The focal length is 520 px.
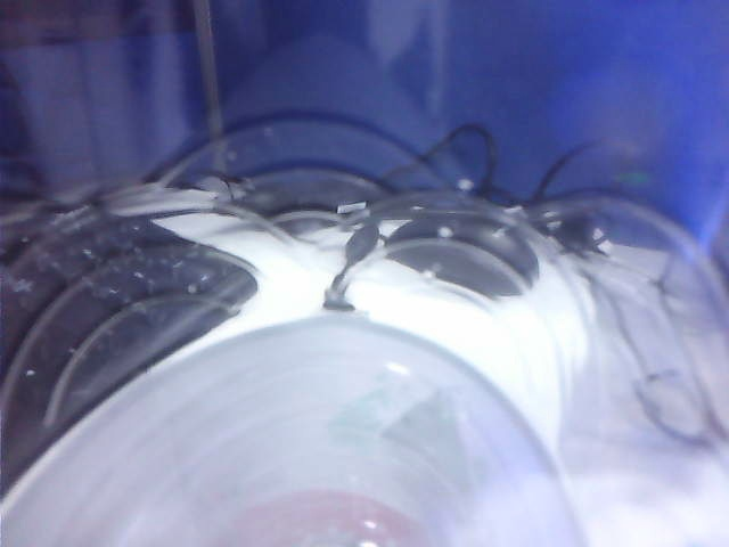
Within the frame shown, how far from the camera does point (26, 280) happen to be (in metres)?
0.265

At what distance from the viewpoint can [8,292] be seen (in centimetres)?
25.5
